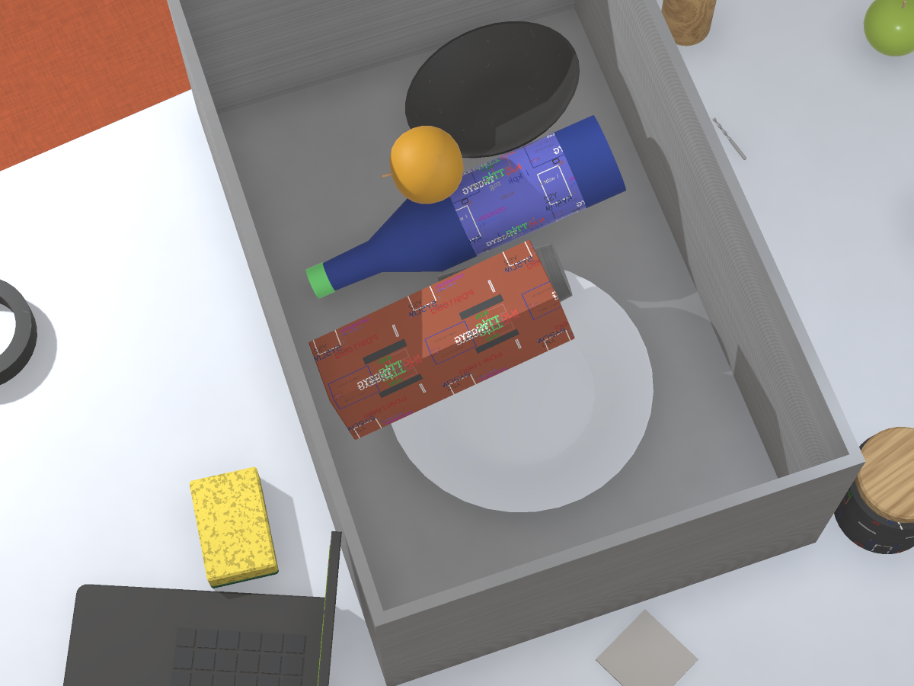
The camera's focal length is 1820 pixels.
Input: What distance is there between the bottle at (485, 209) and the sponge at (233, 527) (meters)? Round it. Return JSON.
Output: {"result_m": 0.4}
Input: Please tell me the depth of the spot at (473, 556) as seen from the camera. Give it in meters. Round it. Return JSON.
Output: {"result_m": 1.6}
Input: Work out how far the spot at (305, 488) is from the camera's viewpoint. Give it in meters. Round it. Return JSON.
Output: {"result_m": 1.6}
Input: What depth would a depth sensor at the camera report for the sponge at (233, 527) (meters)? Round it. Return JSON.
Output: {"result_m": 1.6}
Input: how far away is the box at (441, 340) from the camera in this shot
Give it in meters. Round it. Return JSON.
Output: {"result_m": 1.5}
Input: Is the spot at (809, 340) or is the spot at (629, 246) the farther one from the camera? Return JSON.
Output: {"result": "spot at (629, 246)"}
